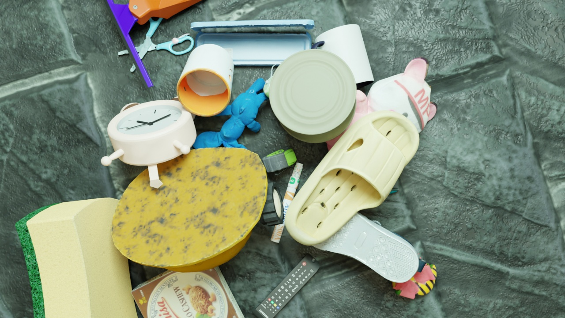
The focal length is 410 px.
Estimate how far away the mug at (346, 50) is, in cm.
68.5
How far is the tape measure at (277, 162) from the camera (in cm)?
69.9
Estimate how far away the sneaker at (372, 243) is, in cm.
69.4
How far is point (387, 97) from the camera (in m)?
0.648
